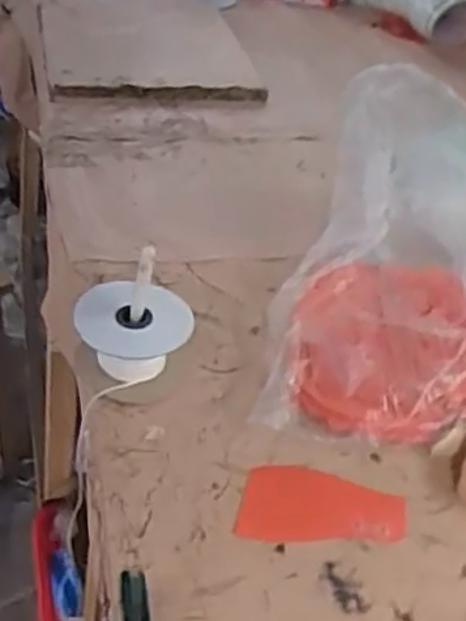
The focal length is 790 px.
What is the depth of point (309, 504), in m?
0.552
